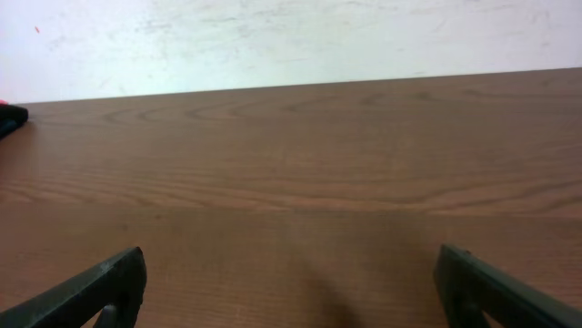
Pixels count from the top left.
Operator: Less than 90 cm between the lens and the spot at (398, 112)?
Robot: yes
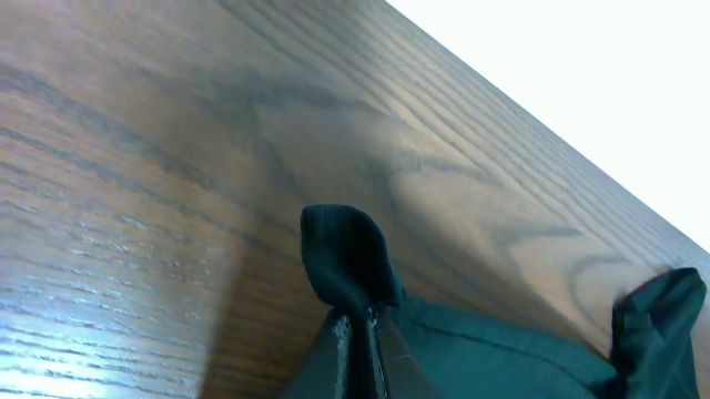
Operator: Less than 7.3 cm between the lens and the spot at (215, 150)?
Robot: no
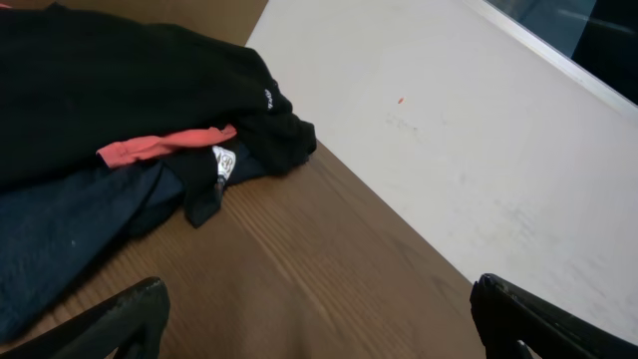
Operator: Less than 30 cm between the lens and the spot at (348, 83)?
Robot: no
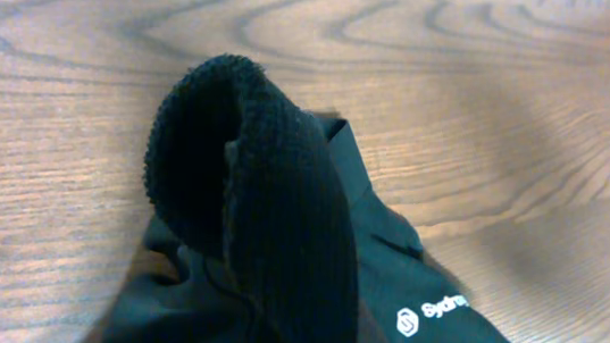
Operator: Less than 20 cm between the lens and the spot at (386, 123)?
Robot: no
